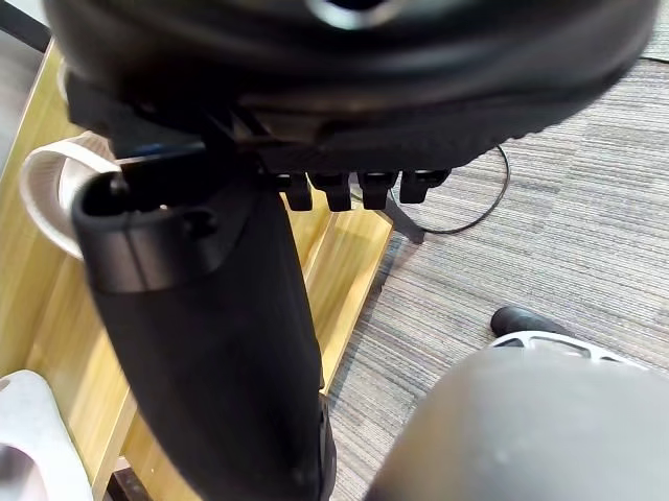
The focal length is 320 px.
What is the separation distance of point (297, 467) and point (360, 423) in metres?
0.614

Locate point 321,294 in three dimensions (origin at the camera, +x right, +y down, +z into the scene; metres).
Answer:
(-0.034, 0.074, 0.569)

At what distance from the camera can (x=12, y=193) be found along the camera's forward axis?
0.304 m

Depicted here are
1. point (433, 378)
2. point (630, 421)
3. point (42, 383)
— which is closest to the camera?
point (630, 421)

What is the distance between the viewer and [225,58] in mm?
42

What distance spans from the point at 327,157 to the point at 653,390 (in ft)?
0.443

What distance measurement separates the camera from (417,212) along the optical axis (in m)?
0.629

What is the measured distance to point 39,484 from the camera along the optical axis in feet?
0.867

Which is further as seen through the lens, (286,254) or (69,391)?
(69,391)

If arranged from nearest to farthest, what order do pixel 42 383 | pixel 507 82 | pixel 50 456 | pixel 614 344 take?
pixel 507 82 → pixel 50 456 → pixel 42 383 → pixel 614 344

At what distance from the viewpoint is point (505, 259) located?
1.755 feet

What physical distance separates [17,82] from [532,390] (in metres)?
0.486

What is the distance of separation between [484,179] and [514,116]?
58.5 centimetres

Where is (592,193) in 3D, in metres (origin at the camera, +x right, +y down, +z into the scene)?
(0.395, -0.095, 0.491)

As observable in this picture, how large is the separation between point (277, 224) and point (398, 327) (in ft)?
1.889

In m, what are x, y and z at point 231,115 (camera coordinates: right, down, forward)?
(-0.017, -0.022, 0.050)

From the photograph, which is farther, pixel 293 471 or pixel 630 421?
pixel 630 421

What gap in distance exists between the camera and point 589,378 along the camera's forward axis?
0.103 metres

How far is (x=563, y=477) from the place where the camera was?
0.091 metres

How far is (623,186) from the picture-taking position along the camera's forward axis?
1.551 ft

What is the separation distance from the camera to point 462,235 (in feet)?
1.897

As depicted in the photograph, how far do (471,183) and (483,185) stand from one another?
2.1 centimetres

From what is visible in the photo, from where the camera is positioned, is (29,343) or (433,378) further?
(433,378)
